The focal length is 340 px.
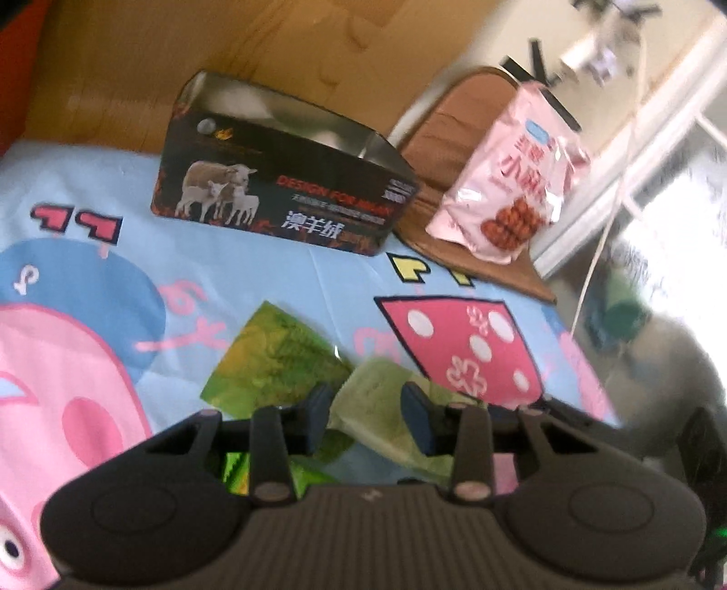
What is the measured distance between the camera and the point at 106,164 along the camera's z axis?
0.190 m

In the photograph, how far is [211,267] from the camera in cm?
19.2

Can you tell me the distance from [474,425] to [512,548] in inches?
1.74

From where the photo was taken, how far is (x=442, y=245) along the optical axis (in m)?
0.383

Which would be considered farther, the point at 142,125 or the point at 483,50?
the point at 483,50

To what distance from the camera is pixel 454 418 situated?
0.099m

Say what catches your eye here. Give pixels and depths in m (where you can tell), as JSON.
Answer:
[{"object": "shiny green packet", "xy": [273, 358], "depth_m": 0.171}, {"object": "pale green packet", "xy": [386, 409]}, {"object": "cartoon sheet", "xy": [113, 318], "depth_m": 0.134}]

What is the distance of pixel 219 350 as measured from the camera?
16.1cm

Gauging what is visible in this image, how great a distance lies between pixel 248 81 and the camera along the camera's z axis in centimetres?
25.0

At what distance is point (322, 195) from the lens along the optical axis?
231 millimetres

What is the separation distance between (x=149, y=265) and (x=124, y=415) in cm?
9.2

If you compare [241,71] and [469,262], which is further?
[469,262]

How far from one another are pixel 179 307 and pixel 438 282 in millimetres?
241

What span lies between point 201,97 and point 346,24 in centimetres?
14.5

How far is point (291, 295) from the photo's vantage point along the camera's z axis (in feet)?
0.705

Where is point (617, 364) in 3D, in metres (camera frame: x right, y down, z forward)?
(0.478, 0.105, 0.522)

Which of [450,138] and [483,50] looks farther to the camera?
[450,138]

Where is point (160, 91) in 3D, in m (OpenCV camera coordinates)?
(-0.194, -0.200, 0.215)
